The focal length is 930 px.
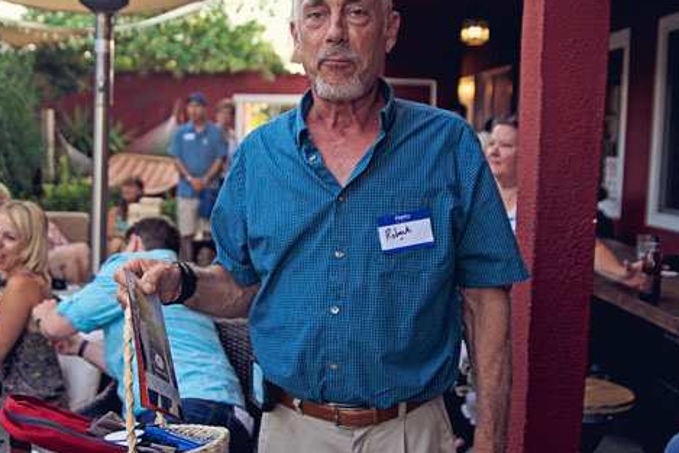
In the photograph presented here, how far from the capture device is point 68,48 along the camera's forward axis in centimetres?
1637

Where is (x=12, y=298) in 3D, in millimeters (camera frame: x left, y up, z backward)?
(1269, -281, -3513)

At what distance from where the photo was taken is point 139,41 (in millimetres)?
16654

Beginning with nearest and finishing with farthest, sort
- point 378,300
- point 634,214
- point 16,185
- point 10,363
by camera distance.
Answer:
1. point 378,300
2. point 10,363
3. point 634,214
4. point 16,185

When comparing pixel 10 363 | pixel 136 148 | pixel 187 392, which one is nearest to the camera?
pixel 187 392

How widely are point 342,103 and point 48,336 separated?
187 cm

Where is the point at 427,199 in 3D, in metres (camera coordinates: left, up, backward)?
(-0.17, 0.05, -1.84)

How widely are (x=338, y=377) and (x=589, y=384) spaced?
1.96m

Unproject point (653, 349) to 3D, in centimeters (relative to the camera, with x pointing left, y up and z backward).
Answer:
(-157, -62, -482)

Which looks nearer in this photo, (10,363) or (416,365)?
(416,365)

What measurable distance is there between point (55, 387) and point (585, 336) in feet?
7.03

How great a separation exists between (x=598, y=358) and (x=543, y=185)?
3610mm

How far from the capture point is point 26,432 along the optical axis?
193cm

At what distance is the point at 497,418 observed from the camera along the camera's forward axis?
1.83 metres

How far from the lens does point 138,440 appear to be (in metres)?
1.97

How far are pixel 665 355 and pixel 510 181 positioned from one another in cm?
130

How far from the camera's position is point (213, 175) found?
33.4 feet

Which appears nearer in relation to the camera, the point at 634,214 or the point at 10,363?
the point at 10,363

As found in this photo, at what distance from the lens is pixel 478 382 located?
1.85 meters

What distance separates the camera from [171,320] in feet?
10.3

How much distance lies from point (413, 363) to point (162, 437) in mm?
578

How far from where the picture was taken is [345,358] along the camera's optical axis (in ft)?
5.99

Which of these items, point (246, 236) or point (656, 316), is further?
point (656, 316)
